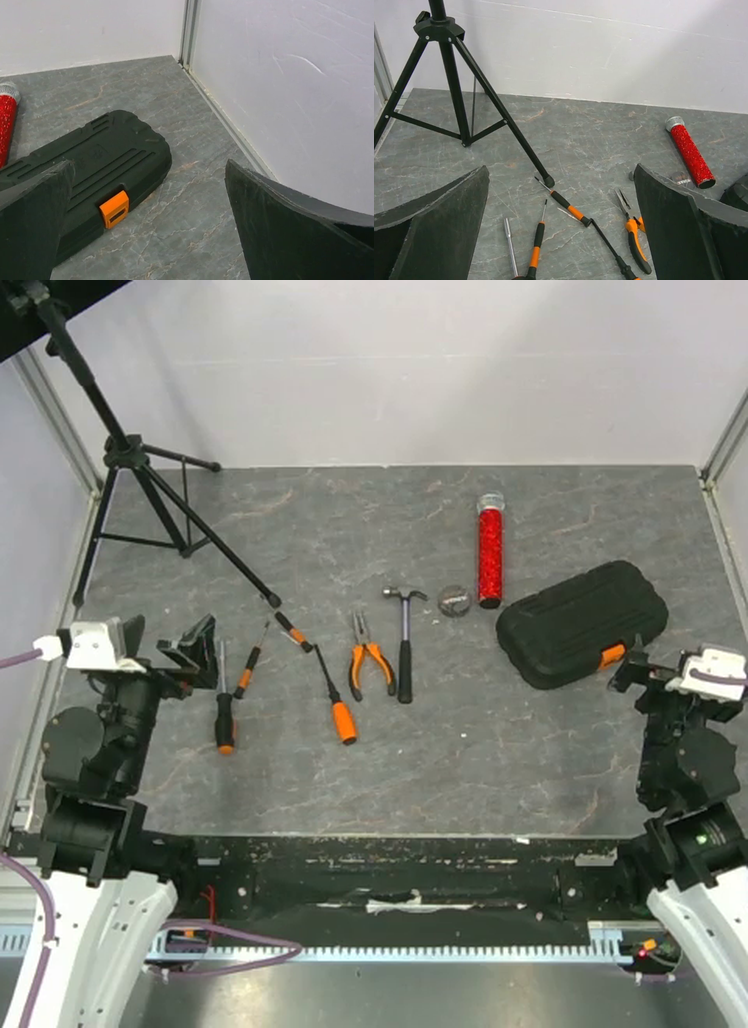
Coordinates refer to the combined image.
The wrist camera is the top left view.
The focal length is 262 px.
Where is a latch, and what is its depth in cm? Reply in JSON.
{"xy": [114, 209], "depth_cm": 31.7}
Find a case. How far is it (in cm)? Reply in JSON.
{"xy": [95, 156], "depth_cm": 35.4}
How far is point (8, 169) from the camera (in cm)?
33.8
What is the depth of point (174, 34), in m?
0.674
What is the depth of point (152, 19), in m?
0.632
